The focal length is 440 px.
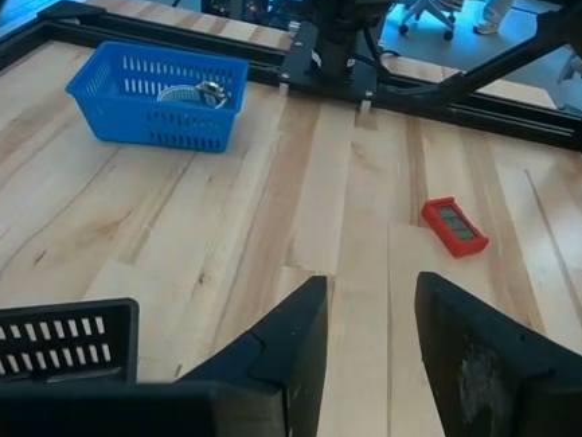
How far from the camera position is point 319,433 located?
10.51 inches

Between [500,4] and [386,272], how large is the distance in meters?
3.527

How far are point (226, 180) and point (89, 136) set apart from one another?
5.81 inches

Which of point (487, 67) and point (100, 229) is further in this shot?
point (487, 67)

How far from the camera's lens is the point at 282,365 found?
62mm

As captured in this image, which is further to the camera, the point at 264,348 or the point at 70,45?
the point at 70,45

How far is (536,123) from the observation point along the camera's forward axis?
0.565m

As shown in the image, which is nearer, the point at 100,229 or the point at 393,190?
the point at 100,229

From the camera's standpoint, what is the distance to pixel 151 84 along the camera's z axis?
50.8 cm

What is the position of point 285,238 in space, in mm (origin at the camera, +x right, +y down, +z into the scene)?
(-4, 17, 382)

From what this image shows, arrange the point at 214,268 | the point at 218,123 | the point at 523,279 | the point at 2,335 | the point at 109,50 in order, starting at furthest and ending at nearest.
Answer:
1. the point at 109,50
2. the point at 218,123
3. the point at 523,279
4. the point at 214,268
5. the point at 2,335

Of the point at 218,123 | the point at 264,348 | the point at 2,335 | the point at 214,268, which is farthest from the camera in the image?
the point at 218,123

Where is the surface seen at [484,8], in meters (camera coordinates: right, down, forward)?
(1.506, -1.636, 3.223)

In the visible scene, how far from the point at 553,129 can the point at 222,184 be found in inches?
17.67

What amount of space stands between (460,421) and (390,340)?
0.823ft

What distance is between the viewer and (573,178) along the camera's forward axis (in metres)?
0.506

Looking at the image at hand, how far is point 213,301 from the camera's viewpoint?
12.94 inches

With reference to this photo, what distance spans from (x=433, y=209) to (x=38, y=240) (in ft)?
1.104

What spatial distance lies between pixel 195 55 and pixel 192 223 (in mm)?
218

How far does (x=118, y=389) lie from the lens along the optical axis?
36mm

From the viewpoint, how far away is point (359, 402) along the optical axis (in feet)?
0.927

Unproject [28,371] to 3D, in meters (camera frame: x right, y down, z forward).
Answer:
(-0.151, 0.089, 0.268)

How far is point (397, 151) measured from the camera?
500 millimetres
